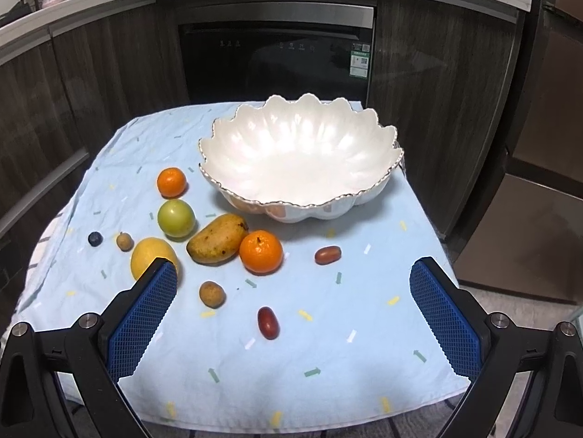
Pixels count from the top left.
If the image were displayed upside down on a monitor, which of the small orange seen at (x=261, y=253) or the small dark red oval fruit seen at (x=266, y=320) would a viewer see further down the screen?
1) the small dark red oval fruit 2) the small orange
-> 2
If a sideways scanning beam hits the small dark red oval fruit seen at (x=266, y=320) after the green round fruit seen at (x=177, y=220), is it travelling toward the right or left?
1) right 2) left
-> 1
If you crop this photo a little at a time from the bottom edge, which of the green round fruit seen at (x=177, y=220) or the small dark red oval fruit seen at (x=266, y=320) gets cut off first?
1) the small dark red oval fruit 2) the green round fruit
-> 1
